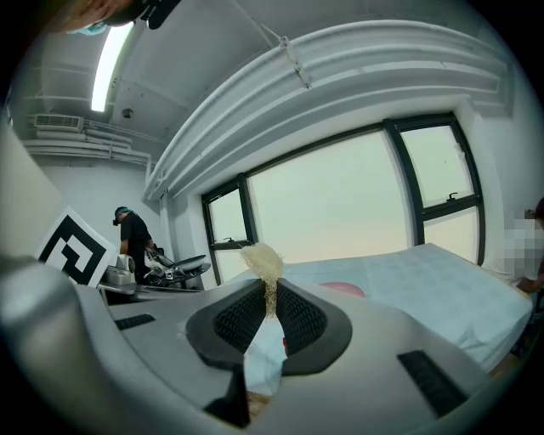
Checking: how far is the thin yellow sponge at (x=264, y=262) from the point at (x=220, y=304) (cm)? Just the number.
5.1
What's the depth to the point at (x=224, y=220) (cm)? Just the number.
189.6
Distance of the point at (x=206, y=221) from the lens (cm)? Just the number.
204.1
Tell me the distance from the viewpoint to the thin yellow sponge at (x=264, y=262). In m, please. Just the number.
0.105
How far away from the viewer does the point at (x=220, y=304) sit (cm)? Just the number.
6.0
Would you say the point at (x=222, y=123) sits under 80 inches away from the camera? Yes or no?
Yes.
